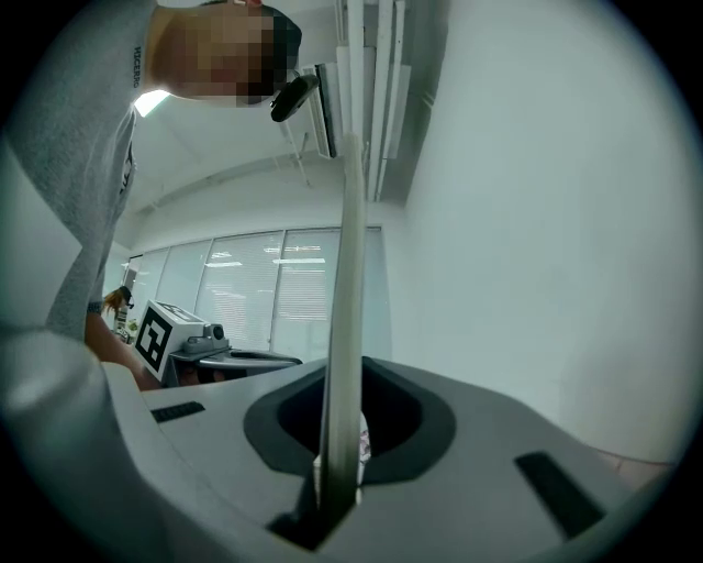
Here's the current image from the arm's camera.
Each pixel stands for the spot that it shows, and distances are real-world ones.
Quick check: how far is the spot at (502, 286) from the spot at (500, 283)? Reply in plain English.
Measured point to point, the spot at (502, 286) and the spot at (500, 283) are 2 cm apart.
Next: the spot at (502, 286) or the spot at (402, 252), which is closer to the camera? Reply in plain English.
Between the spot at (502, 286) and the spot at (402, 252), the one more in the foreground is the spot at (502, 286).
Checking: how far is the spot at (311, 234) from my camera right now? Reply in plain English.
The camera's distance to the spot at (311, 234) comes out to 186 cm.
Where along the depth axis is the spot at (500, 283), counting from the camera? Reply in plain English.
The camera's distance to the spot at (500, 283) comes out to 53 cm.
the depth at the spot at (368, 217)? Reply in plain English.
From where the picture was taken, the spot at (368, 217) is about 188 cm away.
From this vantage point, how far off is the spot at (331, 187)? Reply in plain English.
The camera is separated from the spot at (331, 187) by 208 cm.
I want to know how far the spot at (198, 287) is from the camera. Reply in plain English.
From where the picture was taken, the spot at (198, 287) is about 167 cm away.
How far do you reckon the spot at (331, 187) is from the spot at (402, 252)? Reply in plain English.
The real-world distance between the spot at (331, 187) and the spot at (402, 252) is approximately 131 cm.
